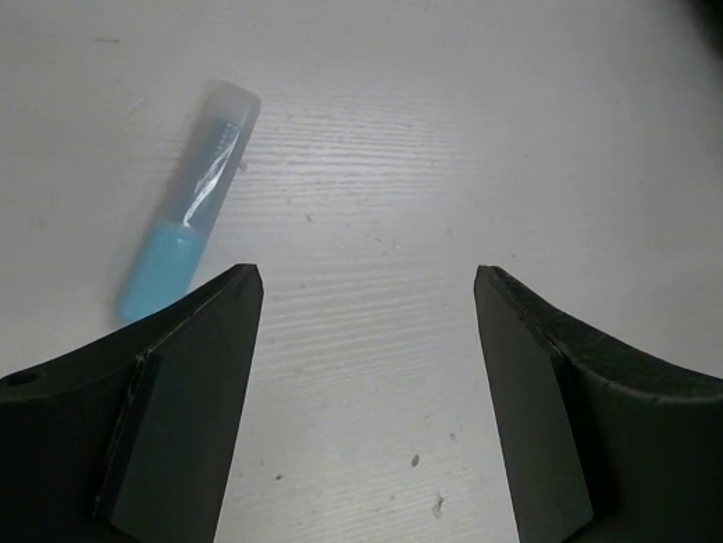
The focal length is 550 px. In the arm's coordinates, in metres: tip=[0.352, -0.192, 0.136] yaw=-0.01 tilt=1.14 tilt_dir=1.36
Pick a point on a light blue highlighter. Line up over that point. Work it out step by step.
Light blue highlighter: pixel (184, 222)
Spot straight below the gripper: (270, 299)
Gap right in the picture ≈ -0.042 m
Gap up in the picture ≈ 0.033 m
Picture right, in the arm's axes = (cos(yaw), sin(yaw)) = (cos(-0.01), sin(-0.01)) = (1.000, -0.010)
Picture up, in the arm's axes = (-sin(yaw), cos(yaw)) = (0.010, 1.000)
Move = gap right · picture right + gap up · picture up = -0.042 · (1.000, -0.010) + 0.033 · (0.010, 1.000) = (-0.042, 0.033) m
New position = tip + move = (0.352, -0.192) + (-0.042, 0.033) = (0.310, -0.159) m
Distance to move = √((-0.042)² + 0.033²) = 0.053 m
Lined up already (within 0.02 m)? 0.053 ≥ 0.02, so no
